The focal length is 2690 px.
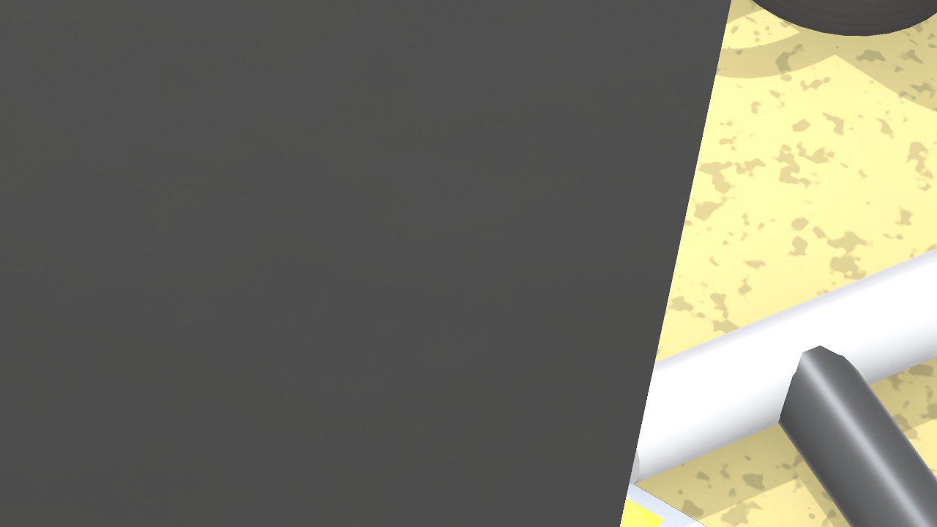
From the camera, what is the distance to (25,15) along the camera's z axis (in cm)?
42.0

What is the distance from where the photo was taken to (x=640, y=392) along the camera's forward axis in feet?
1.67

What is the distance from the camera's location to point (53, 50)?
1.400ft

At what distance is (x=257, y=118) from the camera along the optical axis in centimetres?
44.1

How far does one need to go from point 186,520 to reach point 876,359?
23.4 centimetres

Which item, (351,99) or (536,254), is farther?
(536,254)

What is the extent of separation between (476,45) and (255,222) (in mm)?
59

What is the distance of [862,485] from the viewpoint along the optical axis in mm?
677

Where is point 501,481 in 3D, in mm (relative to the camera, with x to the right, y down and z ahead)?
(6, 43, 532)

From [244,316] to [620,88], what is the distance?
8.9 centimetres

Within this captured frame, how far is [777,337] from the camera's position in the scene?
69.8 cm

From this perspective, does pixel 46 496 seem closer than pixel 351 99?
No

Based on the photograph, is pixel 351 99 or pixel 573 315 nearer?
pixel 351 99

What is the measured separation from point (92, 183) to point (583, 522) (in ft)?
0.47

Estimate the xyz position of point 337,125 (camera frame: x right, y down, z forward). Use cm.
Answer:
(-2.2, -2.3, 44.3)

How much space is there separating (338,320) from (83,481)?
0.07m

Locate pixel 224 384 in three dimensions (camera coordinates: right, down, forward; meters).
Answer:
(-0.046, 0.023, 0.502)

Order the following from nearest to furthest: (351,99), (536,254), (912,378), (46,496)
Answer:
(351,99), (536,254), (46,496), (912,378)

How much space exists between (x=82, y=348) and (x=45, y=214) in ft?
0.13

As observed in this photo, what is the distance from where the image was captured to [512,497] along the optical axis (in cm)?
53.6

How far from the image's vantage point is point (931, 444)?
71.3cm

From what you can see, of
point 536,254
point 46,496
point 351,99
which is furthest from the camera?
point 46,496

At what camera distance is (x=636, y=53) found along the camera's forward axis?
43.1cm
